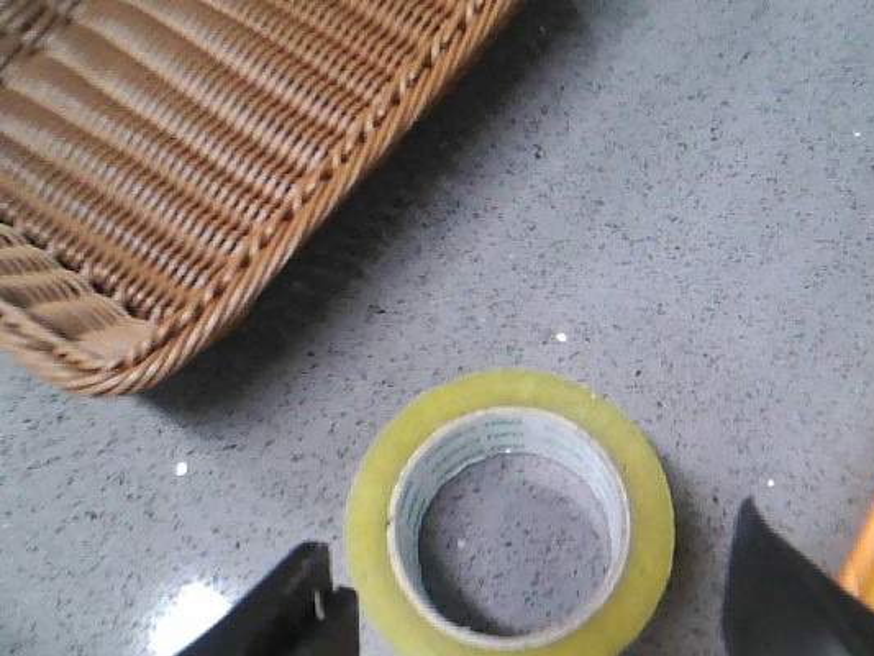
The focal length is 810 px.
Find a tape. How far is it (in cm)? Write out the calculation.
Pixel: (515, 410)
Endpoints: (348, 533), (673, 533)
Size in the image = 673 - 348 = 325 px
Physical size: about 10.9 cm
Distance from the camera = focal length * physical size / size in the image = 810 * 10.9 / 325 = 27.2 cm
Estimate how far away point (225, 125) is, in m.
0.378
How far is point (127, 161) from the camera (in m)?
0.372
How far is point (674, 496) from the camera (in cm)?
32.2
